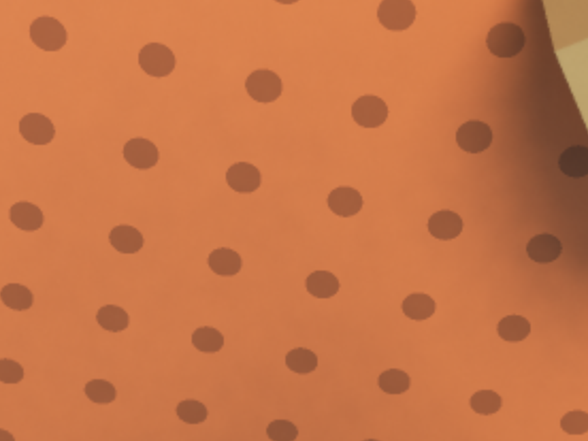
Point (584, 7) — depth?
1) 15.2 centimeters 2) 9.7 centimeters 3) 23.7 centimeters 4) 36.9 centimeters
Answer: 1) 15.2 centimeters
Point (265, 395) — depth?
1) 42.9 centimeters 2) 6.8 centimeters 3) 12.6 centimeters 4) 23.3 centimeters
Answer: 4) 23.3 centimeters
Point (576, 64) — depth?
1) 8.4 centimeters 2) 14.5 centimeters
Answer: 2) 14.5 centimeters
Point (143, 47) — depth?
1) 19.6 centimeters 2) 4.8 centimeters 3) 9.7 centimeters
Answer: 1) 19.6 centimeters
